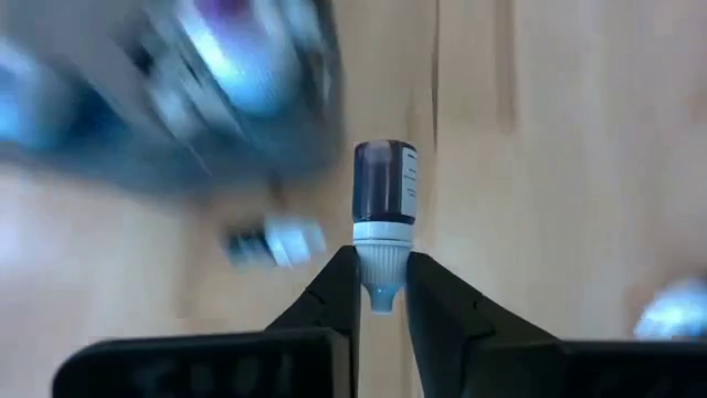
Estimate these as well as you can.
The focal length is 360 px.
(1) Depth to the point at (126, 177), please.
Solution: 15.0 centimeters
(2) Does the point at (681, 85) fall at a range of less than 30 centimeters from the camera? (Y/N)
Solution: Y
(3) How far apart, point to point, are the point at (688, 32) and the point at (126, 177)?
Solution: 26.7 centimeters
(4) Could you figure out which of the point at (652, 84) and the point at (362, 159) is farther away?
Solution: the point at (652, 84)
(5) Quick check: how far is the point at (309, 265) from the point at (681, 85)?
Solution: 18.7 centimeters
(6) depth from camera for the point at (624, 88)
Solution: 16.4 centimeters
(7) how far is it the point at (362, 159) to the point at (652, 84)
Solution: 15.5 centimeters
